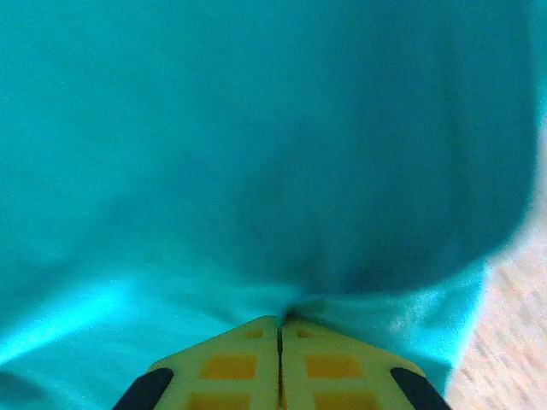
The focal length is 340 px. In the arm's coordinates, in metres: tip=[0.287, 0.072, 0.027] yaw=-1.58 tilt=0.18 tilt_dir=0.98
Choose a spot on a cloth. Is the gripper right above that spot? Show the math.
Cloth: pixel (219, 164)
Going straight down, the gripper lands at: (285, 303)
Offset right in the image ≈ -0.018 m
Offset up in the image ≈ 0.045 m
Image right, in the arm's axes = (cos(yaw), sin(yaw)) = (cos(-1.58), sin(-1.58)) = (-0.009, -1.000)
Image up, in the arm's axes = (-sin(yaw), cos(yaw)) = (1.000, -0.009)
Move = offset right * image right + offset up * image up = -0.018 * (-0.009, -1.000) + 0.045 * (1.000, -0.009) = (0.045, 0.018) m
New position = tip + move = (0.287, 0.072) + (0.045, 0.018) = (0.332, 0.090) m
Length of the move = sqrt(0.045^2 + 0.018^2) = 0.048 m
Lined up (within 0.02 m)? 0.048 >= 0.02, so no
